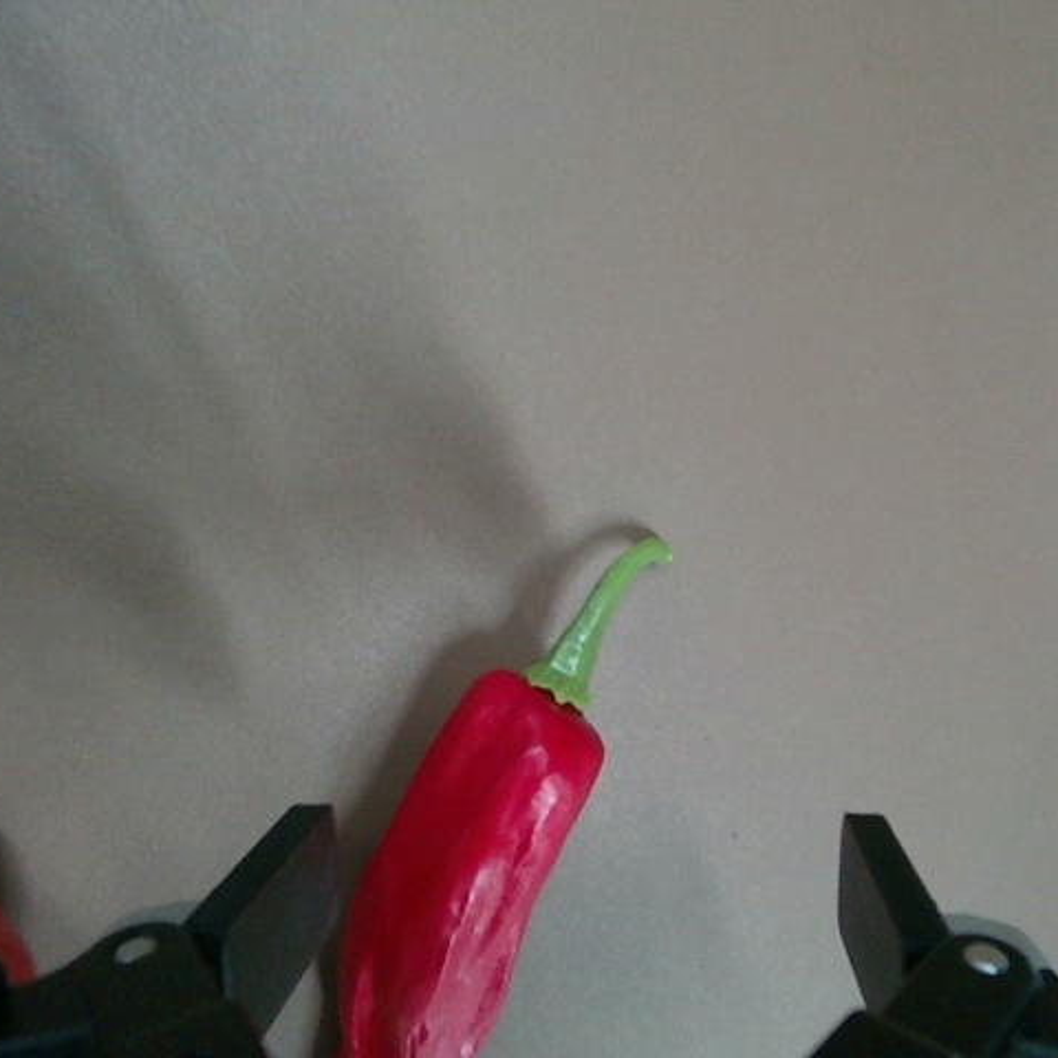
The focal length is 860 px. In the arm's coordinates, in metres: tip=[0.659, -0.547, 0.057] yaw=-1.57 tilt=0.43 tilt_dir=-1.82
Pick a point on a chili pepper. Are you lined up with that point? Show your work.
Chili pepper: at (472, 860)
Going straight down, the gripper lands at: (552, 807)
Gap right in the image ≈ -0.018 m
Gap up in the image ≈ -0.008 m
Image right, in the arm's axes = (cos(yaw), sin(yaw)) = (cos(-1.57), sin(-1.57)) = (0.001, -1.000)
Image up, in the arm's axes = (-sin(yaw), cos(yaw)) = (1.000, 0.001)
Move = gap right · image right + gap up · image up = -0.018 · (0.001, -1.000) + (-0.008) · (1.000, 0.001) = (-0.008, 0.018) m
New position = tip + move = (0.659, -0.547) + (-0.008, 0.018) = (0.651, -0.529) m
Distance to move = √((-0.008)² + 0.018²) = 0.01970 m
Lined up (within 0.02 m)? 0.01970 < 0.02, so yes
